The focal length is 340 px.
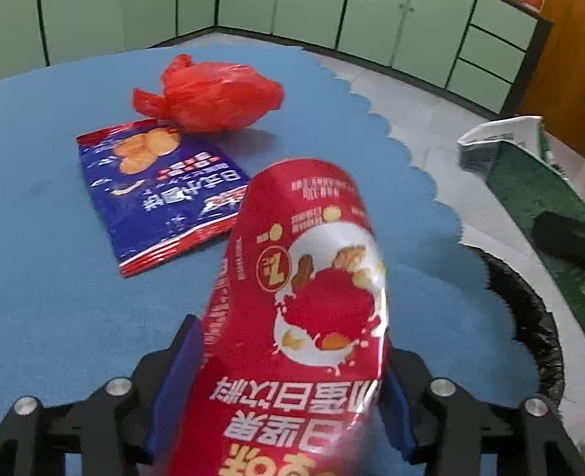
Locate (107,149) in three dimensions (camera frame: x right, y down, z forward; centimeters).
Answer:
(-12.1, -5.8, 19.2)

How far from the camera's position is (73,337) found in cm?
12.1

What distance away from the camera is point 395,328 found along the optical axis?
154mm

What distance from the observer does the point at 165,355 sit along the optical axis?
0.088 m

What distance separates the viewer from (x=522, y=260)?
950 mm

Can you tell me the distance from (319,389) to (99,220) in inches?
5.90

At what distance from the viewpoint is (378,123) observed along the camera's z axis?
26.6 centimetres

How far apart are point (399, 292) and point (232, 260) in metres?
0.087

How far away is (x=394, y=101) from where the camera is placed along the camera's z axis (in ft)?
5.245

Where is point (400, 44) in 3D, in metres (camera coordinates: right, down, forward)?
(0.642, -1.142, 1.689)

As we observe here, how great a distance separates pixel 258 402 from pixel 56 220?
0.158 metres

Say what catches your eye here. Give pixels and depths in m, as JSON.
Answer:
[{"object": "red can", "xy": [302, 321], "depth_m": 0.108}, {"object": "crumpled red plastic bag", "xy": [214, 96], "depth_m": 0.196}, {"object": "flat blue snack bag", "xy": [160, 205], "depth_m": 0.168}]

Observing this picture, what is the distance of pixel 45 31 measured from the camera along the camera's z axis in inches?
38.26

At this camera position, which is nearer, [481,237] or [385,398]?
[385,398]

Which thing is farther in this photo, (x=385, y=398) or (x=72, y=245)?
(x=72, y=245)

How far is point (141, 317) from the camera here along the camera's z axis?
0.439 ft

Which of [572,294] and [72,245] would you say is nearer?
[572,294]

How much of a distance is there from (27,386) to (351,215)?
15.3cm
